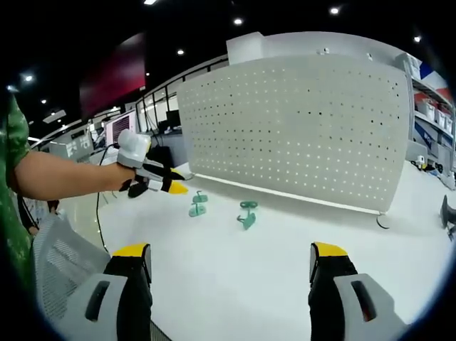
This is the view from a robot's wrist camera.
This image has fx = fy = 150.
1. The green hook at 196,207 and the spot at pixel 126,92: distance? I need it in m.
0.646
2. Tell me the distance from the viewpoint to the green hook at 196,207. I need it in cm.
38.4
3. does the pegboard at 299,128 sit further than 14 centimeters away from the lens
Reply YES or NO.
YES
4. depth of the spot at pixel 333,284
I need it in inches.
1.9
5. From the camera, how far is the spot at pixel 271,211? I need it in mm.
355
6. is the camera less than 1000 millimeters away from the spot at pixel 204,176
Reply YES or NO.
YES
